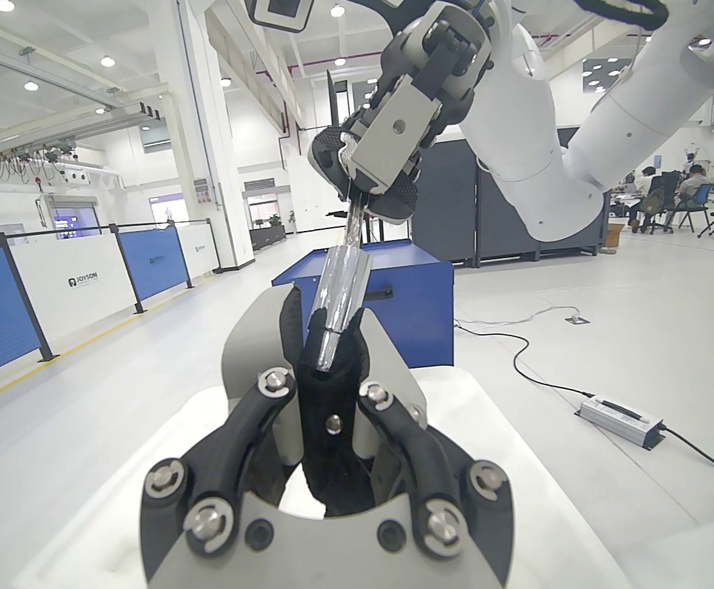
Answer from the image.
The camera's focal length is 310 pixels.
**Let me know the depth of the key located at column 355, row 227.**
144 mm

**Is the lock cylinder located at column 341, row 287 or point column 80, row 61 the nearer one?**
the lock cylinder located at column 341, row 287

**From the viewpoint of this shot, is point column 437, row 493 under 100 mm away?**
yes

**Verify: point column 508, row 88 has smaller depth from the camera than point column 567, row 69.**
yes

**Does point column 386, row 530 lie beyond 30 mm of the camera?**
yes

